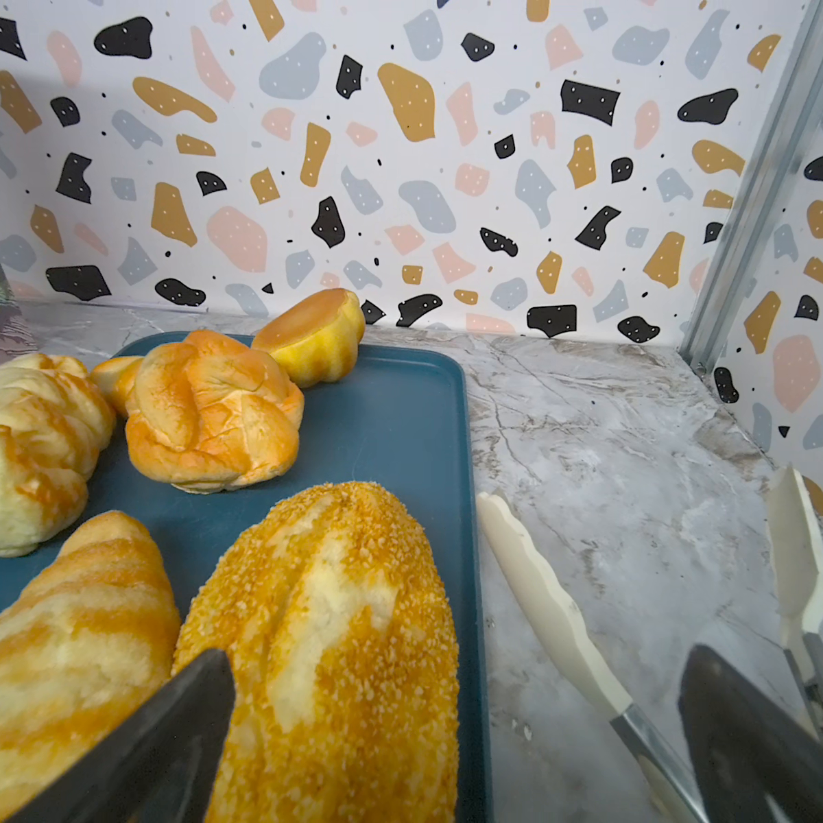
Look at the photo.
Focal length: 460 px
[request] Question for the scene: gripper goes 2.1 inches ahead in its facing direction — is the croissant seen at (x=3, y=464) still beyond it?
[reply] yes
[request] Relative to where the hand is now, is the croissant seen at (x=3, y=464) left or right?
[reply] left
